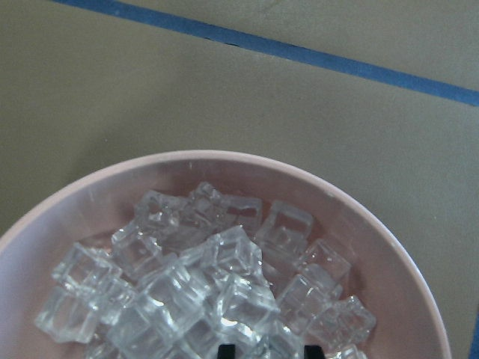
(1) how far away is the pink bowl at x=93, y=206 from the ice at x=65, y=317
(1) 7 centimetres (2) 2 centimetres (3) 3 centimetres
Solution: 1
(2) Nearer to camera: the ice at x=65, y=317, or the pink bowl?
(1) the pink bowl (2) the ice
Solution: 1
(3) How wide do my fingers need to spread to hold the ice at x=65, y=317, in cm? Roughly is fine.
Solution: 3 centimetres
